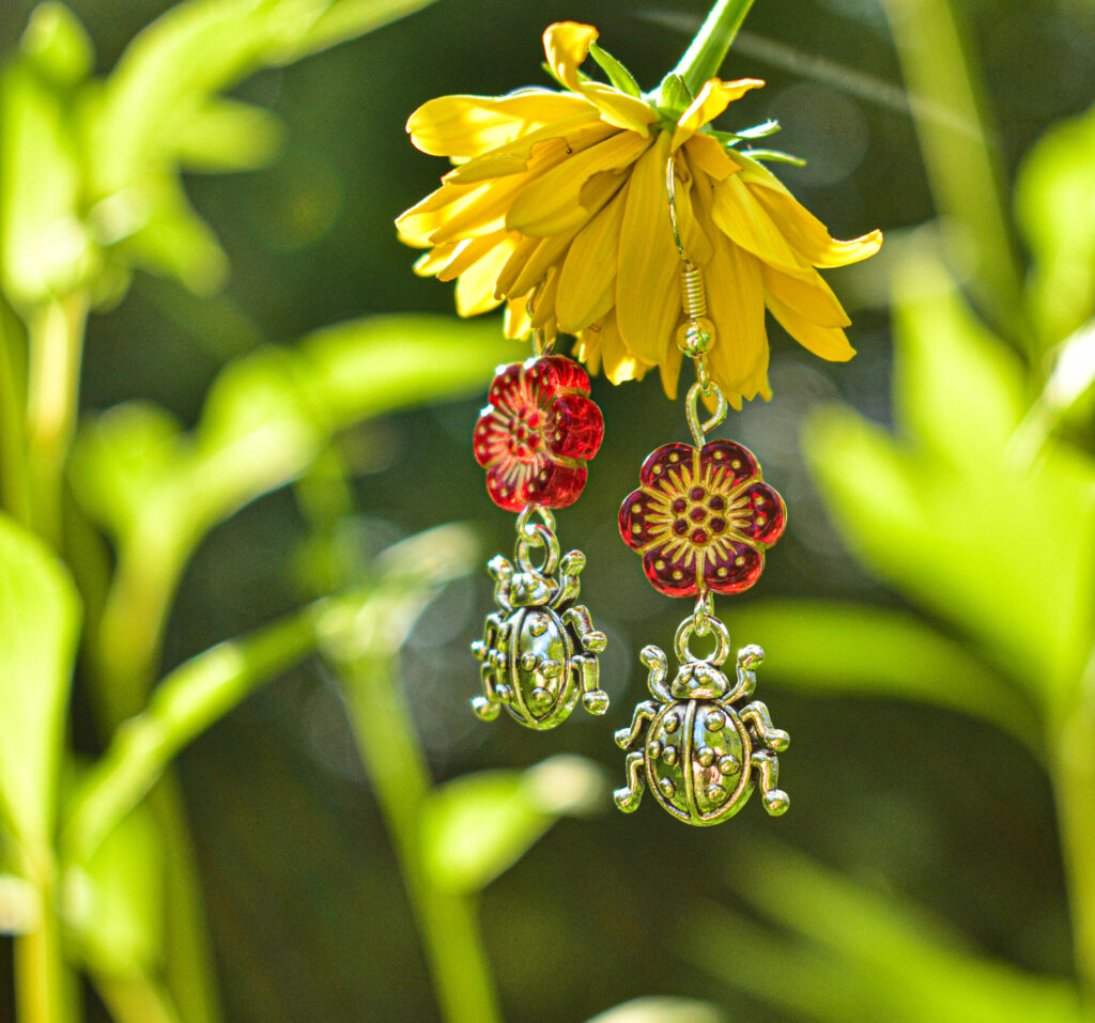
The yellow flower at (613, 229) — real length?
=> 1.6 in
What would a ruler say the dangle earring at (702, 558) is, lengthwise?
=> 2.2 in
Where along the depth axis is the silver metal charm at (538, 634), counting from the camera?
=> 5.6 in
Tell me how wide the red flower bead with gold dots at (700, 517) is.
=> 0.6 in
